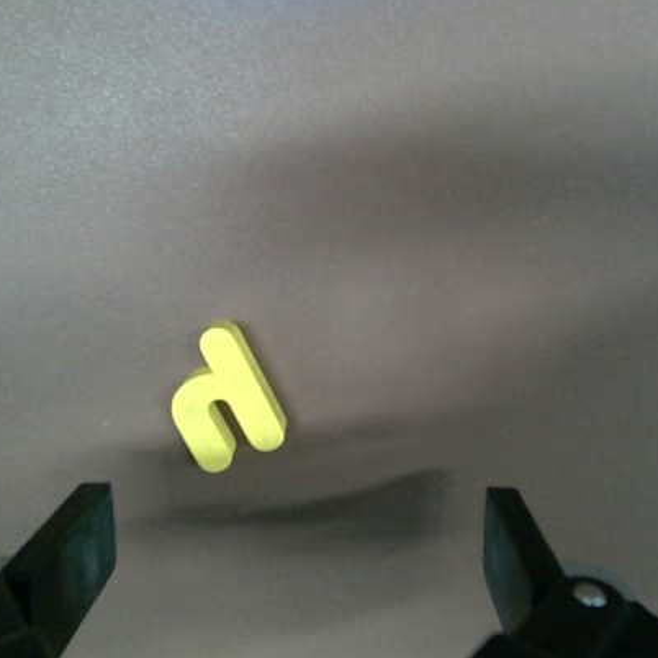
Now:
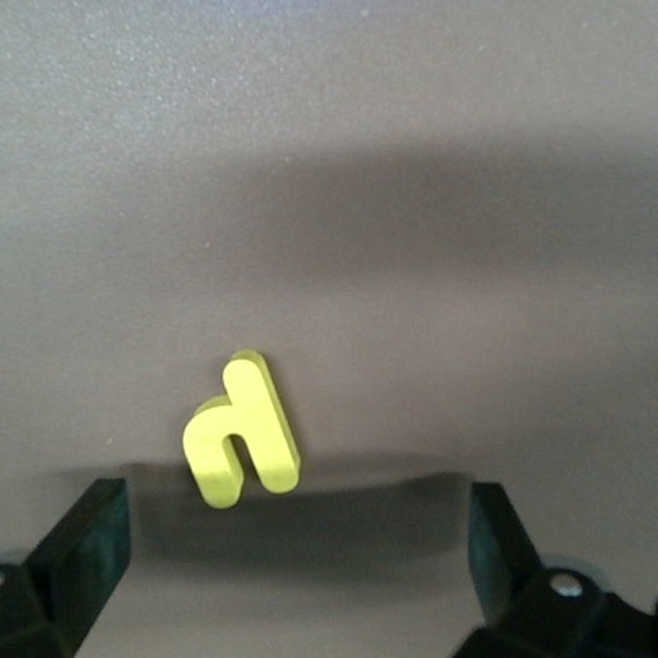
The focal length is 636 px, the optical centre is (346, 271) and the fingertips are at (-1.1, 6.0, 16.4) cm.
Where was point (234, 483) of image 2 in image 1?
[226, 447]
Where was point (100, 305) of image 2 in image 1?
[81, 295]
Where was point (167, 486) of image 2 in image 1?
[163, 460]
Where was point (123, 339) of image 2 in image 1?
[106, 325]
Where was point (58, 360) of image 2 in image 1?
[48, 352]
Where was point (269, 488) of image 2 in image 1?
[258, 448]
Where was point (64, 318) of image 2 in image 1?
[49, 312]
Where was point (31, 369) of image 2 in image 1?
[25, 363]
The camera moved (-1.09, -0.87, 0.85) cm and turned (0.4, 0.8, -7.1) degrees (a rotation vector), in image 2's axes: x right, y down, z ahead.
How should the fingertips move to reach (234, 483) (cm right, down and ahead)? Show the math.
In image 1: (226, 447)
Lens distortion: small
Corrected for the turn = (226, 447) rotated by (-0.4, -0.8, 7.1) degrees = (195, 435)
Shift in y = 435 - 483 = -48 px
Pixels from centre = 435 - 271 = 164 px
Depth = (focal length * move down - pixels from centre * move ahead) / shift = (636 * (-0.87) - 164 * 0.85) / (-48) = (-553.32 - 139.4) / (-48) = -692.72 / (-48) = 14.4 cm
Right of the camera = (x - centre x) * depth / focal length = (234 - 346) * 14.4 / 636 = -2.5 cm
Down from the camera = (y - centre y) * depth / focal length = (483 - 271) * 14.4 / 636 = 4.8 cm
From the fingertips = (right, down, depth) - fingertips = (-2.5, 4.8, 14.4) - (-1.1, 6.0, 16.4) = (-1.4, -1.2, -2.0) cm
Would the fingertips close on that exact spot? maybe
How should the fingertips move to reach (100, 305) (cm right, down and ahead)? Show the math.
In image 1: (81, 295)
Lens distortion: small
Corrected for the turn = (81, 295) rotated by (-0.4, -0.8, 7.1) degrees = (69, 266)
Shift in y = 266 - 305 = -39 px
Pixels from centre = 266 - 271 = -5 px
Depth = (focal length * move down - pixels from centre * move ahead) / shift = (636 * (-0.87) - (-5) * 0.85) / (-39) = (-553.32 - (-4.25)) / (-39) = -549.07 / (-39) = 14.1 cm
Right of the camera = (x - centre x) * depth / focal length = (100 - 346) * 14.1 / 636 = -5.5 cm
Down from the camera = (y - centre y) * depth / focal length = (305 - 271) * 14.1 / 636 = 0.8 cm
From the fingertips = (right, down, depth) - fingertips = (-5.5, 0.8, 14.1) - (-1.1, 6.0, 16.4) = (-4.4, -5.2, -2.3) cm
Would the fingertips close on that exact spot? no
